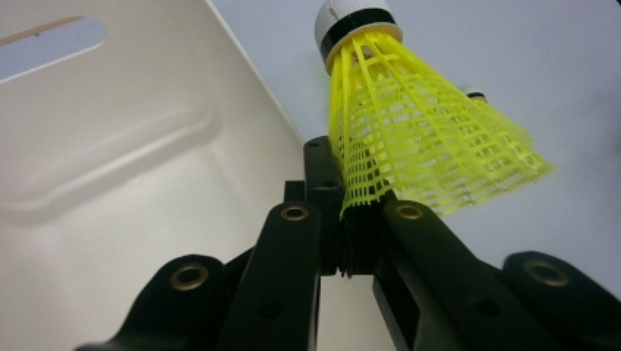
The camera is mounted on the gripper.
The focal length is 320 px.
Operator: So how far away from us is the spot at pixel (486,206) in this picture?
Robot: 30.3 centimeters
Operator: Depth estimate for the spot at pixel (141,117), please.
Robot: 26.5 centimeters
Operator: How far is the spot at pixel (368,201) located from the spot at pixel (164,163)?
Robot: 22.3 centimeters
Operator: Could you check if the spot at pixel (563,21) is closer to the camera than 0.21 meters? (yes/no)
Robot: no
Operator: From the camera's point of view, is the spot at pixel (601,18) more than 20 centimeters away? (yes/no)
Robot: yes
